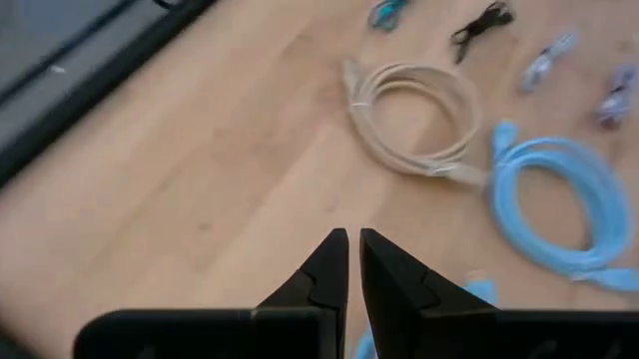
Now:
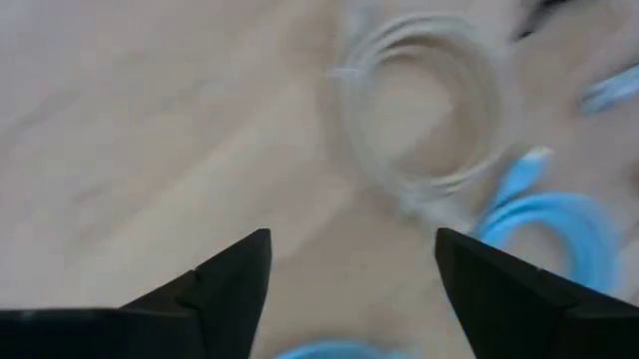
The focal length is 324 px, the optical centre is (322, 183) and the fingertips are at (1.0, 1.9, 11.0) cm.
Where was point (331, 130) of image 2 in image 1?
[359, 143]
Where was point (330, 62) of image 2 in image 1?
[345, 104]
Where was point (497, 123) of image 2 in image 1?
[469, 110]
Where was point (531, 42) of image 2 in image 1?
[467, 63]
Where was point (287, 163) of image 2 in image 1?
[337, 171]
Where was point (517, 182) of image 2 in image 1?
[503, 142]
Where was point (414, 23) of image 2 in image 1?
[391, 68]
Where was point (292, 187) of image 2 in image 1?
[347, 186]
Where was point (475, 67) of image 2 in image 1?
[439, 83]
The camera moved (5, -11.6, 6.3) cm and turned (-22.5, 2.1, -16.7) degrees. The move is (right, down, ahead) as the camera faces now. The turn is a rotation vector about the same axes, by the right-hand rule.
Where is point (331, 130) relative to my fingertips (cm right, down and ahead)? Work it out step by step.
Same point in image 1: (359, 143)
Lens distortion: small
Corrected for the turn = (359, 143) rotated by (22.5, -2.1, 16.7) degrees = (382, 15)
Parallax in y = 15 - 130 = -115 px
Pixels from centre = 15 - 183 = -168 px
Depth = (focal length · move down - pixels from centre · move ahead) / parallax = (324 · (-11.6) - (-168) · 6.3) / (-115) = (-3758.4 - (-1058.4)) / (-115) = -2700 / (-115) = 23.5 cm
Right of the camera = (x - centre x) · depth / focal length = (331 - 322) · 23.5 / 324 = 0.7 cm
Down from the camera = (y - centre y) · depth / focal length = (130 - 183) · 23.5 / 324 = -3.8 cm
From the fingertips = (right, down, depth) - fingertips = (0.7, -3.8, 23.5) - (1.0, 1.9, 11.0) = (-0.3, -5.7, 12.5) cm
Between the fingers? no
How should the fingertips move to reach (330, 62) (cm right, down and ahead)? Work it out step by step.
Same point in image 1: (345, 104)
Lens distortion: small
Corrected for the turn = (345, 104) rotated by (22.5, -2.1, 16.7) degrees = (383, -40)
Parallax in y = -40 - 62 = -102 px
Pixels from centre = -40 - 183 = -223 px
Depth = (focal length · move down - pixels from centre · move ahead) / parallax = (324 · (-11.6) - (-223) · 6.3) / (-102) = (-3758.4 - (-1404.9)) / (-102) = -2353.5 / (-102) = 23.1 cm
Right of the camera = (x - centre x) · depth / focal length = (330 - 322) · 23.1 / 324 = 0.6 cm
Down from the camera = (y - centre y) · depth / focal length = (62 - 183) · 23.1 / 324 = -8.6 cm
From the fingertips = (right, down, depth) - fingertips = (0.6, -8.6, 23.1) - (1.0, 1.9, 11.0) = (-0.4, -10.5, 12.1) cm
Between the fingers? no
